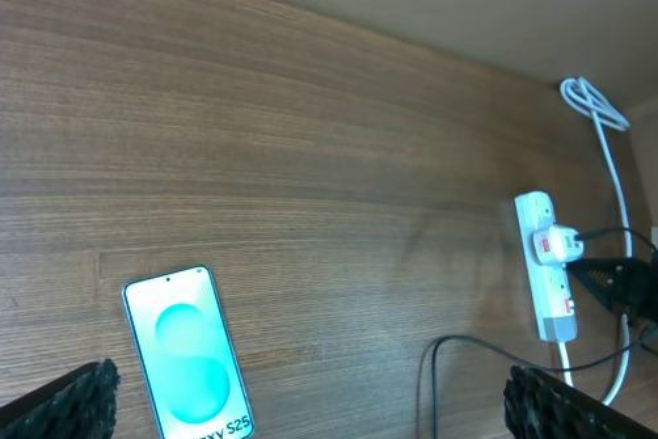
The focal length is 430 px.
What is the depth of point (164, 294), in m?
0.33
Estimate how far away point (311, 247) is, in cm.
41.9
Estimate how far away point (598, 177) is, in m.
0.74
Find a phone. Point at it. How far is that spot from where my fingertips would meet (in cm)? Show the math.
Where the fingertips would meet: pixel (313, 387), depth ≈ 9.5 cm
Phone: pixel (173, 305), depth ≈ 33.6 cm
Forward = object depth − fingertip depth = 33.6 − 9.5 = 24.1 cm
Right of the fingertips ≈ -11.3 cm
Down from the fingertips ≈ 2.1 cm
Straight-line distance = √(forward² + right² + down²) = √(24.1² + (-11.3)² + 2.1²) = 26.7 cm
